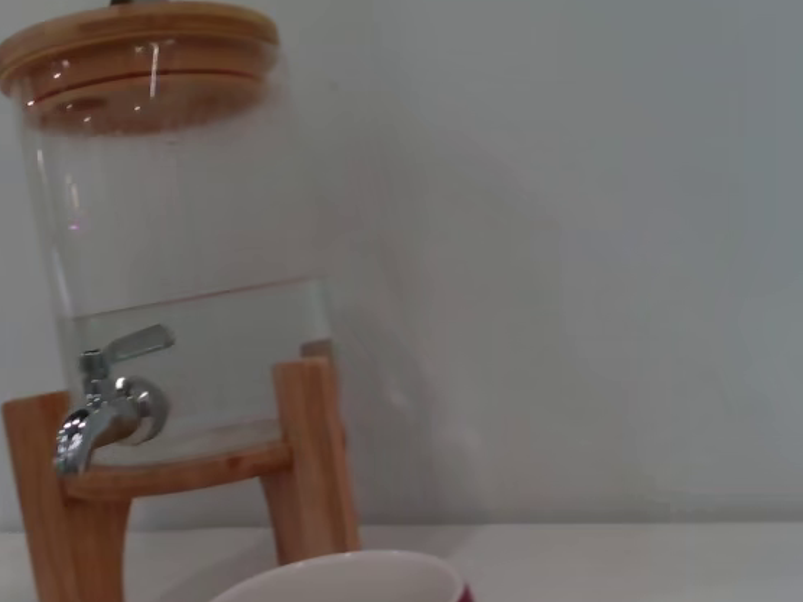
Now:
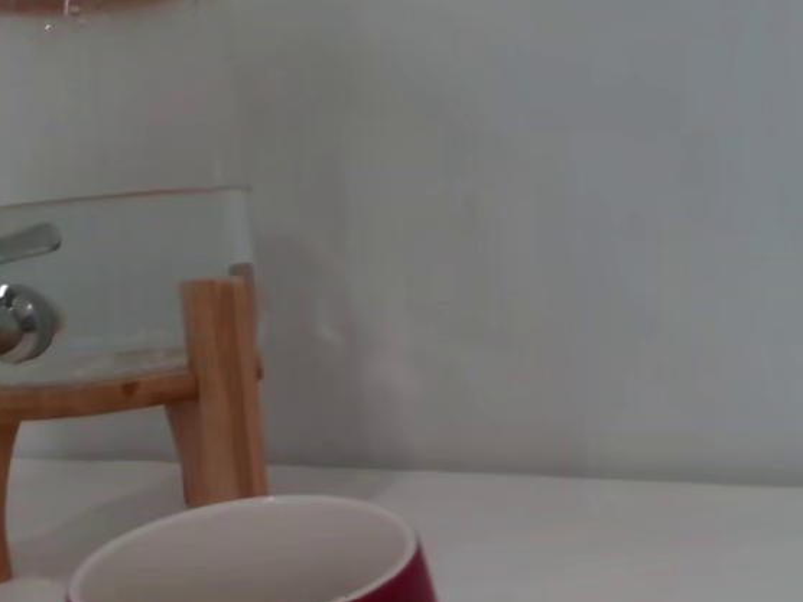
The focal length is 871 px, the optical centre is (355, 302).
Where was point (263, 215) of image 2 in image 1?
[332, 294]
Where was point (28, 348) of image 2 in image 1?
[145, 431]
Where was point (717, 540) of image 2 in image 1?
[781, 576]
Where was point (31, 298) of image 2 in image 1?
[145, 387]
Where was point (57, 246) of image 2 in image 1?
[171, 343]
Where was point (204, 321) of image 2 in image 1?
[294, 398]
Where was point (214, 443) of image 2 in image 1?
[309, 508]
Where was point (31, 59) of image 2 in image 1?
[135, 183]
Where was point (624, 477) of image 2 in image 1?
[691, 521]
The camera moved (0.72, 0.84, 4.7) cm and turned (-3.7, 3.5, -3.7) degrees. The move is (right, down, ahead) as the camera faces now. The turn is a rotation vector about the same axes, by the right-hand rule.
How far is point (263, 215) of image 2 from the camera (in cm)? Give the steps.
Match in image 1: (332, 294)
Lens distortion: small
With the camera's turn undone = (332, 294) rotated by (3.7, -3.5, 3.7) degrees = (281, 234)
Disparity in y = 234 − 215 = 19 px
Pixels from centre = 234 − 302 = -68 px
Depth = (focal length × move down − pixels from centre × move ahead) / disparity = (871 × 0.84 − (-68) × 4.7) / 19 = (731.64 − (-319.6)) / 19 = 1051.24 / 19 = 55.3 cm
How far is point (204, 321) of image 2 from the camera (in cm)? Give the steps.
Match in image 1: (294, 398)
Lens distortion: small
With the camera's turn undone = (294, 398) rotated by (3.7, -3.5, 3.7) degrees = (236, 336)
Disparity in x = 236 − 204 = 32 px
Pixels from centre = 236 − 355 = -119 px
Depth = (focal length × move right − pixels from centre × move ahead) / disparity = (871 × 0.72 − (-119) × 4.7) / 32 = (627.12 − (-559.3)) / 32 = 1186.42 / 32 = 37.1 cm
